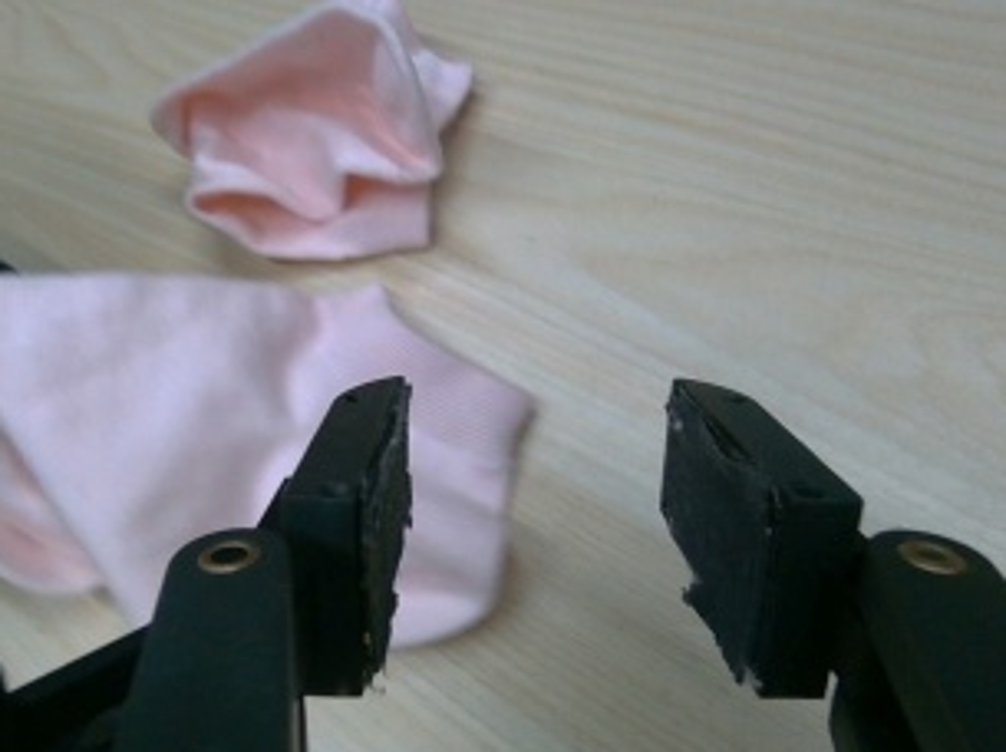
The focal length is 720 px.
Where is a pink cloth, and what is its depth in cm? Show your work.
Pixel: (305, 123)
Edge pixels: (202, 219), (470, 70)
Apparent size = √((470 - 202)² + (219 - 70)²) = 307 px
Physical size ≈ 9.0 cm
Distance from the camera = focal length · physical size / apparent size = 720 · 9.0 / 307 = 21.1 cm
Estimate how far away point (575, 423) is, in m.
0.163
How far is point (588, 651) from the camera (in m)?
0.141
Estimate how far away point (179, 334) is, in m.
0.162
